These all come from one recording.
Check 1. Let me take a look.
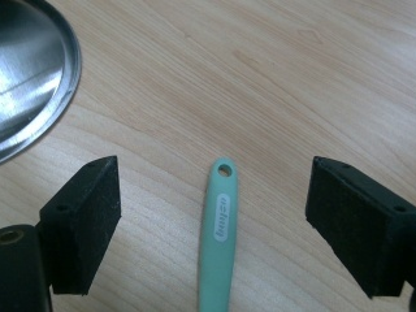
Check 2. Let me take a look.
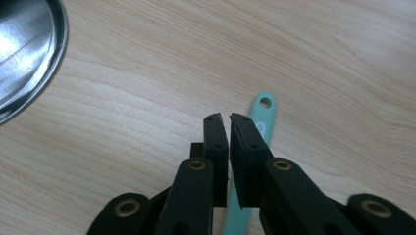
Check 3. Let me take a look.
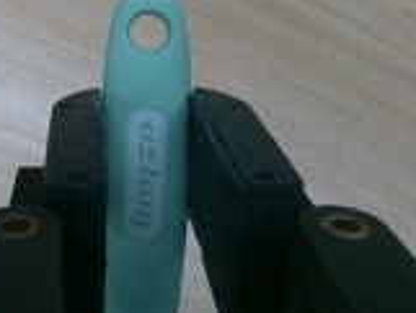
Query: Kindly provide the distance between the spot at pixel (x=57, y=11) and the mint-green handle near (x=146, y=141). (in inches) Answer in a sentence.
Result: My estimate is 4.9 in.
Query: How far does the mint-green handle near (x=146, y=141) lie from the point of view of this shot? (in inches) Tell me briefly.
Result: Close to 3.9 in.
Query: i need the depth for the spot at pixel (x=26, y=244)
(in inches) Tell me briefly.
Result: 2.6 in.
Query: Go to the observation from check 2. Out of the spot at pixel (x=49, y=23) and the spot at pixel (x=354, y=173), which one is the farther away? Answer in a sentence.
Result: The spot at pixel (x=49, y=23) lies farther out.
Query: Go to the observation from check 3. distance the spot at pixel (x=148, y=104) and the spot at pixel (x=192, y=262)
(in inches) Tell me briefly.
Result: 4.2 in or so.
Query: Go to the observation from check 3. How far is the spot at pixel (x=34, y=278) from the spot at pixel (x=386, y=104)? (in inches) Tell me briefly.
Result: roughly 7.0 in
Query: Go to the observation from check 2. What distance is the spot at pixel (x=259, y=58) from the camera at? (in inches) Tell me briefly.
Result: Around 6.1 in.
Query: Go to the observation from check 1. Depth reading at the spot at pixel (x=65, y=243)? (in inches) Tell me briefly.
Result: 2.5 in, roughly.
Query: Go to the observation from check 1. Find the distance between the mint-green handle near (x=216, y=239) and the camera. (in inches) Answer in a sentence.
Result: I'd say 5.6 in.
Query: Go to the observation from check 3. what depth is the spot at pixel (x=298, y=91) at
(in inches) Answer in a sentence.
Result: I'd estimate 8.3 in.
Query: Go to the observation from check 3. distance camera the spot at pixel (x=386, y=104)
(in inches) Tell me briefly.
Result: About 8.5 in.
